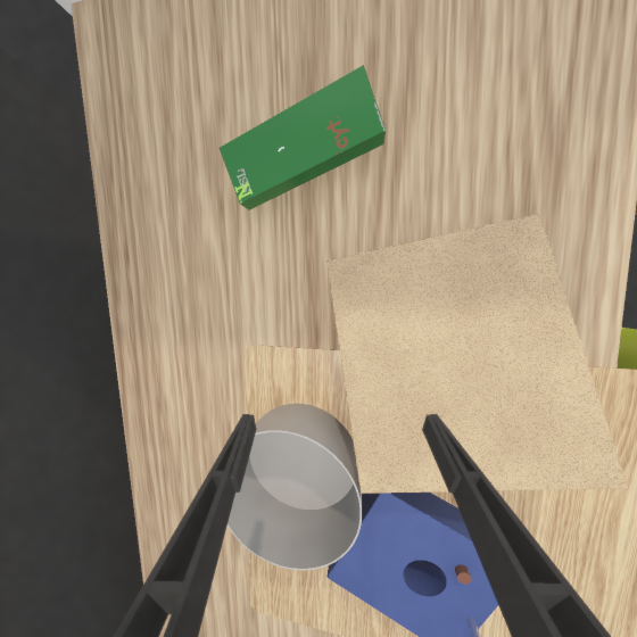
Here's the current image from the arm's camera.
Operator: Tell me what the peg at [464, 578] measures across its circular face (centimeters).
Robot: 1.1 centimeters
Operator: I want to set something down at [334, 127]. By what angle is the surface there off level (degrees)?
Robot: 0 deg
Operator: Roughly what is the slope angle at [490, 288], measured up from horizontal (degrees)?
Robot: 15 deg
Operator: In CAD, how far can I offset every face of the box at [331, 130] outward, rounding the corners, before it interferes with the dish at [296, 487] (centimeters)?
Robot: 20.0 centimeters
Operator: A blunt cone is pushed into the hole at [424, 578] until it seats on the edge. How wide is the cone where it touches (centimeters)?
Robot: 3.7 centimeters
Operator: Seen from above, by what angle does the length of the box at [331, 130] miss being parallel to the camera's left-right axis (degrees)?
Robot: 20 deg
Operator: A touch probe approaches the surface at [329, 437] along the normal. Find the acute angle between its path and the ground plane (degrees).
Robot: 4 deg
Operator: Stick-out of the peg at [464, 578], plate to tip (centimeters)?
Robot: 0.6 centimeters
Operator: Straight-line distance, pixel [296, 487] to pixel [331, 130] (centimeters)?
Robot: 34.6 centimeters
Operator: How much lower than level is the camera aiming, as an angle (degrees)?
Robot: 77 deg
